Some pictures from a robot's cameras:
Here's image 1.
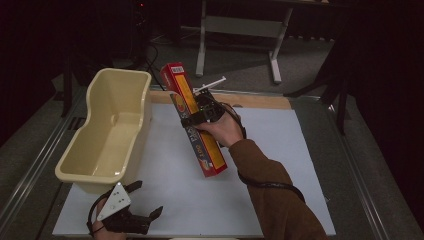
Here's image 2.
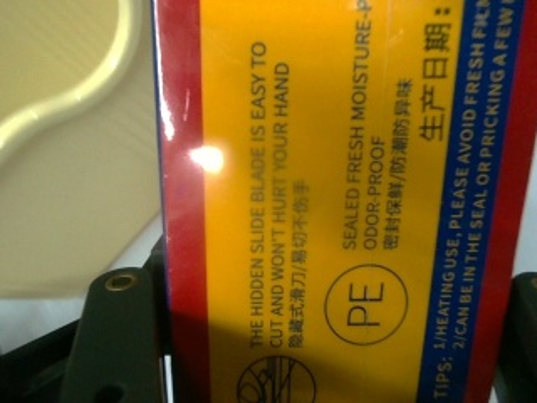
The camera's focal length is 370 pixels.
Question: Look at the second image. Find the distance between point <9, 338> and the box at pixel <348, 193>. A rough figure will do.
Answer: 393 millimeters.

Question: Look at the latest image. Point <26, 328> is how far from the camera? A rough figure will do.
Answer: 335 millimeters.

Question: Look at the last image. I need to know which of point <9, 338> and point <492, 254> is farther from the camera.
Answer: Point <9, 338>.

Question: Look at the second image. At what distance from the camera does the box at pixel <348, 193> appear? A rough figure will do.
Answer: 62 millimeters.

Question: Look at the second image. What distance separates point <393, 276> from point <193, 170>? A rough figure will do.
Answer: 40 millimeters.

